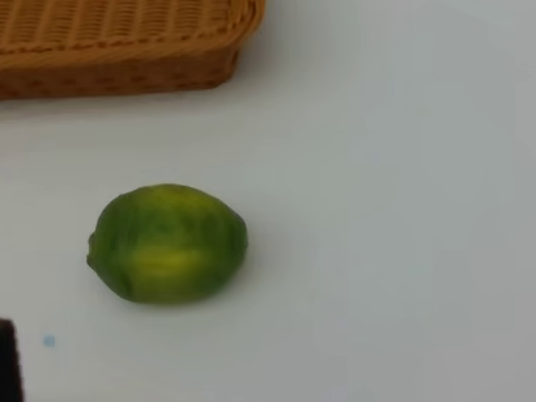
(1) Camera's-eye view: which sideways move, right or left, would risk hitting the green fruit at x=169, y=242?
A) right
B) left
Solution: B
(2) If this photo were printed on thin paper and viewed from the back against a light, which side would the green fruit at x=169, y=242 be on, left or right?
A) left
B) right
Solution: B
